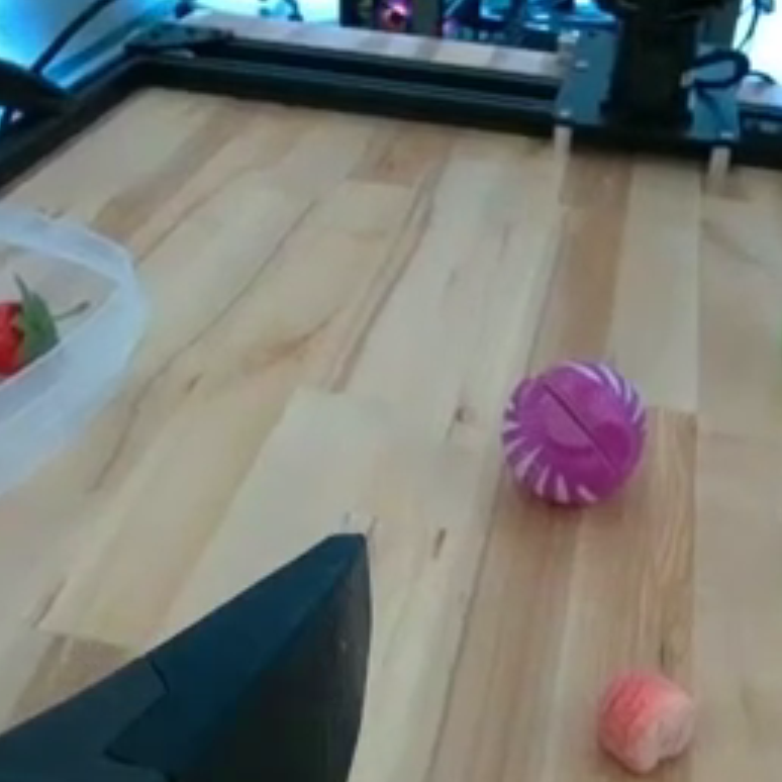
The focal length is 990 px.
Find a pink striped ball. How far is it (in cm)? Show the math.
Pixel: (577, 419)
Edge pixels: (574, 362), (574, 504)
Apparent size = 504 − 362 = 142 px
True size ≈ 5.3 cm
Depth = focal length × true size / apparent size = 990 × 5.3 / 142 = 37.0 cm
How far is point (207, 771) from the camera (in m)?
0.06
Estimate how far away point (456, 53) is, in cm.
78.7
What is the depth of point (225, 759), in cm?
6.5
